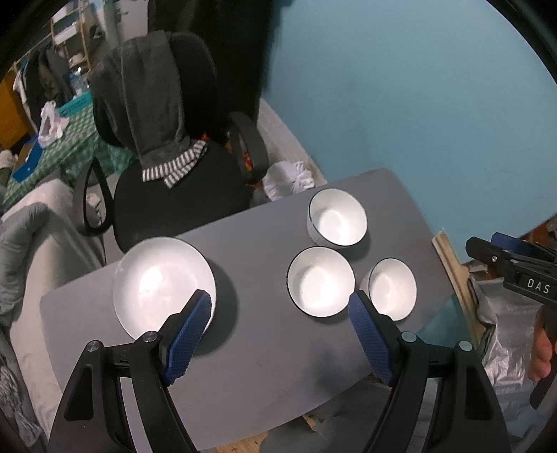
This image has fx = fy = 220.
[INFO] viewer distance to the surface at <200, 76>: 525 millimetres
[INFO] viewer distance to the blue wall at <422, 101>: 339 millimetres
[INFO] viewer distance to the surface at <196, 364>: 274 millimetres
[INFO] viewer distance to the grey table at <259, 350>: 301 millimetres
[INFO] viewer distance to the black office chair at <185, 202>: 626 millimetres
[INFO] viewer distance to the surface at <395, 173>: 509 millimetres
